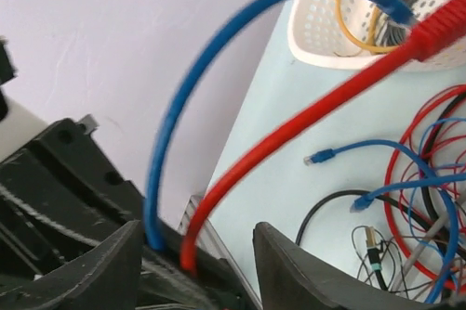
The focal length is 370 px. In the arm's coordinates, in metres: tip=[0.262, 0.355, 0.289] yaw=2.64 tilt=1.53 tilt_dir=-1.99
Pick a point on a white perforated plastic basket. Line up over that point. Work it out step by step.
White perforated plastic basket: pixel (318, 43)
Where the gripper would land: right of the picture
Offset right in the picture ≈ -0.056 m
Offset up in the picture ≈ 0.327 m
Picture right, in the arm's axes = (cos(yaw), sin(yaw)) = (cos(2.64), sin(2.64)) = (-0.877, 0.481)
Picture up, in the arm's axes = (-sin(yaw), cos(yaw)) = (-0.481, -0.877)
Move = offset right * picture right + offset up * picture up = -0.056 * (-0.877, 0.481) + 0.327 * (-0.481, -0.877) = (-0.108, -0.314) m
New position = tip + move = (0.262, 0.355) + (-0.108, -0.314) = (0.154, 0.041) m
Distance to move = sqrt((-0.108)^2 + (-0.314)^2) = 0.332 m
Lined up to begin with (within 0.02 m)? 0.332 >= 0.02, so no
